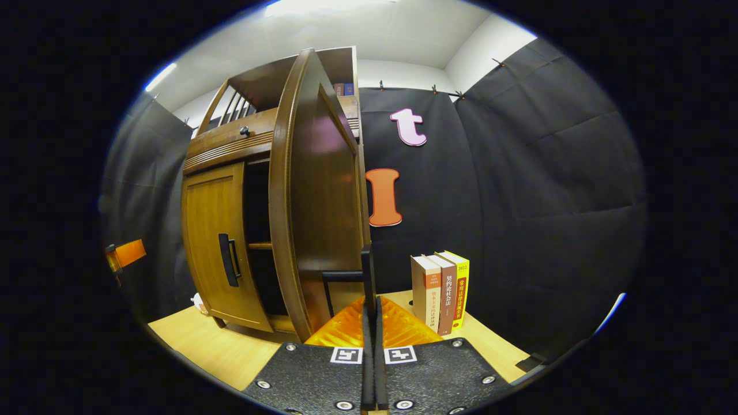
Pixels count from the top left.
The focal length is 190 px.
### How far from the camera would you say the surface at x=229, y=302 is in centimetres?
Roughly 36.4 centimeters.

### Is the surface at x=434, y=156 or is the surface at x=360, y=351 the farther one from the camera?
The surface at x=434, y=156 lies farther out.

### the surface at x=294, y=298 or the surface at x=473, y=252 nearer to camera
Should be the surface at x=294, y=298.

### How far off is the surface at x=473, y=252 from the surface at x=360, y=351 in centimetres?
My estimate is 105.6 centimeters.

### For this image, determine the depth of the surface at x=448, y=260. Measure in centimetres.
About 49.1 centimeters from the camera.

